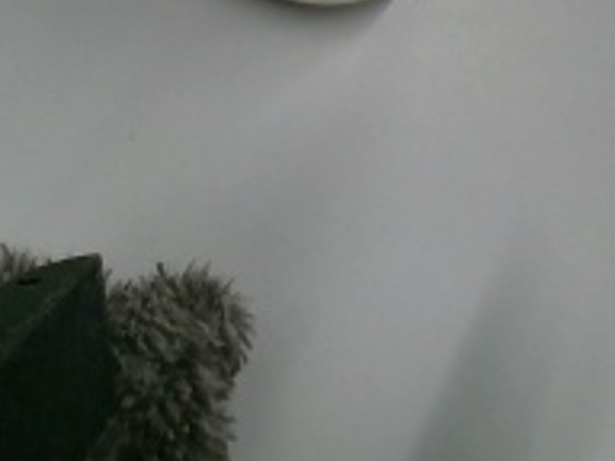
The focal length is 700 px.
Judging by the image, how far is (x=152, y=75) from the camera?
0.179m

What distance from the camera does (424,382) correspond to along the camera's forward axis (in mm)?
149

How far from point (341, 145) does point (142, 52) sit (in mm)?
57

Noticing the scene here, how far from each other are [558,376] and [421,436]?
35 millimetres

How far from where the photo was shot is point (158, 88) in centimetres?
17.7

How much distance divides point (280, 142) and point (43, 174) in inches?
2.20

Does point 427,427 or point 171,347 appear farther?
point 427,427

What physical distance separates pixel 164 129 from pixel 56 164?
26 millimetres

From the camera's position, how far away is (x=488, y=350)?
0.153 m

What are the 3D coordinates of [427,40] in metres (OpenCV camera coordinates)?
(0.033, -0.053, 0.192)

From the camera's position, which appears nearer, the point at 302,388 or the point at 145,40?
the point at 302,388

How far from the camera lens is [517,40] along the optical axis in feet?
0.642

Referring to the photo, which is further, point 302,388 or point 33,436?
point 302,388

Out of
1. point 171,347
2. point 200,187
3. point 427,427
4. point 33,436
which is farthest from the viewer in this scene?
point 200,187

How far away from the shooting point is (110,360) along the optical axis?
0.307ft

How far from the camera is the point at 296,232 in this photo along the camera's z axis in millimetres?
162

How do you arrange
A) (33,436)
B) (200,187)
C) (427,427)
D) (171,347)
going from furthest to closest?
(200,187) > (427,427) > (171,347) > (33,436)

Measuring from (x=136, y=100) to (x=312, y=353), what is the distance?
0.077 m

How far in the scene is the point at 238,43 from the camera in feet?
0.610

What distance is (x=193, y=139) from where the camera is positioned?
0.171 metres

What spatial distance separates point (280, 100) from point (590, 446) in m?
0.109

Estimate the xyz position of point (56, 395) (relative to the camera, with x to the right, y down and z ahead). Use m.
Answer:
(-0.028, 0.019, 0.079)

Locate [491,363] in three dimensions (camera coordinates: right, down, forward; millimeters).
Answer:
(41, 29, 152)
